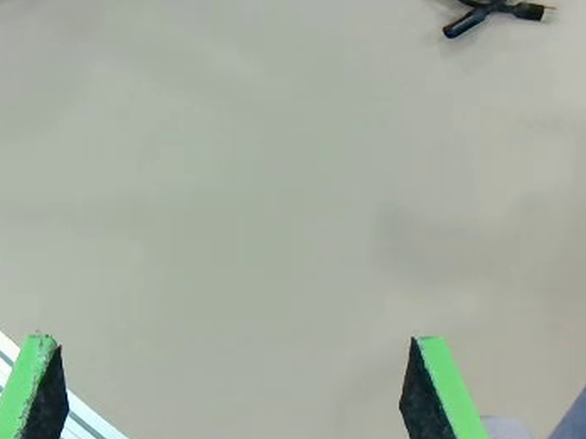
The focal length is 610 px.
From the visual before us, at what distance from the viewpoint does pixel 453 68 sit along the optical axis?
438 millimetres

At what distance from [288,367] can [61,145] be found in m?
0.229

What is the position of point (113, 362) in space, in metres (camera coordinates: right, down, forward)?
(-0.126, 0.104, 0.418)

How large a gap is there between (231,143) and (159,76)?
7.2 centimetres

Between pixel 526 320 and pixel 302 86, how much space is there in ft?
0.788

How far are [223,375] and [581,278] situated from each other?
0.281m

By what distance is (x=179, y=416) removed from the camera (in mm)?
420

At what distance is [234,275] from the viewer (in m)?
0.425

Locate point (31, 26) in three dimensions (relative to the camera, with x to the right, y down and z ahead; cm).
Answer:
(-19.7, -14.8, 42.0)

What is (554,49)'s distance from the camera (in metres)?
0.444

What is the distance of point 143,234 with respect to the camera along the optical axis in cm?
42.2

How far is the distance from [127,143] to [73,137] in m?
0.041

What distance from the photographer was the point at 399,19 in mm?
437

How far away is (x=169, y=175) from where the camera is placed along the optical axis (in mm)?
424

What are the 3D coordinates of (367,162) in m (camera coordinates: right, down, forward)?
(0.054, -0.040, 0.433)

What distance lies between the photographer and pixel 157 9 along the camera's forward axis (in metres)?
0.427

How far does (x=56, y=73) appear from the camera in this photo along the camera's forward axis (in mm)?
421

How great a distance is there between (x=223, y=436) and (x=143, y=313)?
106mm
